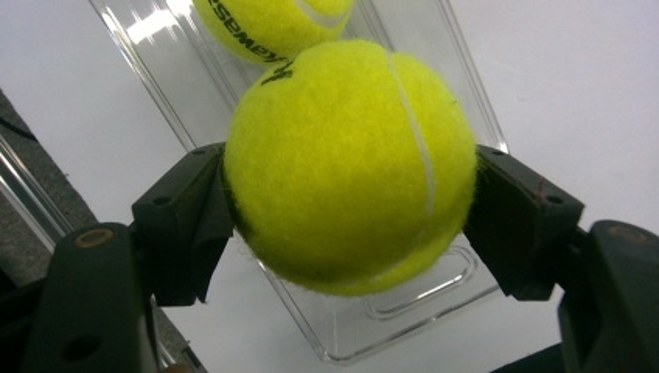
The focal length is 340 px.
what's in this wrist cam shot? A black two-jaw gripper is holding a yellow tennis ball above a clear plastic container, with a second tennis ball just behind it.
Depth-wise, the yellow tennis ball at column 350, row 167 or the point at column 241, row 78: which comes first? yellow tennis ball at column 350, row 167
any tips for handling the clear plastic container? Grip it lightly by its side walls, since thin plastic could flex or crack if squeezed hard.
